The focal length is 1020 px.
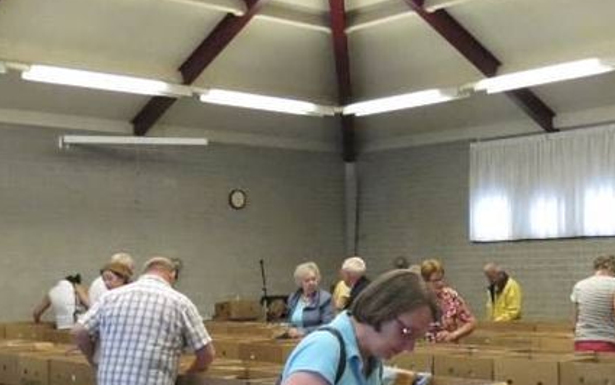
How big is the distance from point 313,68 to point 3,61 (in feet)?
13.8

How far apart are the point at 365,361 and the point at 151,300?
2.45 meters

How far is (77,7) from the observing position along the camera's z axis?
1117 cm

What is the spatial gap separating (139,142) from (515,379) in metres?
8.34

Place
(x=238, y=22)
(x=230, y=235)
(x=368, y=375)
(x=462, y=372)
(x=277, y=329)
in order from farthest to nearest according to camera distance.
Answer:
(x=230, y=235) > (x=238, y=22) > (x=277, y=329) > (x=462, y=372) > (x=368, y=375)

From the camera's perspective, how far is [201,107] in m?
13.8

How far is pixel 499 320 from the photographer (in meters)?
9.46

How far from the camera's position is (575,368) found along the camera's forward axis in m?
5.62

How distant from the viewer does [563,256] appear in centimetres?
1264

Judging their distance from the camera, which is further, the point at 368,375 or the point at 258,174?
the point at 258,174

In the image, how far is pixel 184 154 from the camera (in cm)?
1404

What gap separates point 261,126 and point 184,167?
54.0 inches

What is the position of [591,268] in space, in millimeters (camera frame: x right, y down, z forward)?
(3464, 927, 12339)

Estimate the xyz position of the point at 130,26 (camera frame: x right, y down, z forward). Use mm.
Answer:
(-2004, -1890, 11753)

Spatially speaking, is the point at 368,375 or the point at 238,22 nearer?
the point at 368,375

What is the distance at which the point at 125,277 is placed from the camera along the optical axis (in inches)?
246

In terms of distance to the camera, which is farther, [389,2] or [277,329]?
[389,2]

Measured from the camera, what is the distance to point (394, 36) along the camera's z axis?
12.7 m

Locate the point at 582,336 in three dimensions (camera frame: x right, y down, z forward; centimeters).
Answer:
(194, 102, 716)

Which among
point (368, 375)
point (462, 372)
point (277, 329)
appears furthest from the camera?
point (277, 329)

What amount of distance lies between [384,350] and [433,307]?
16 cm

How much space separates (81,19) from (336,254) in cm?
585

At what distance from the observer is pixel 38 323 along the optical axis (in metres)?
11.6
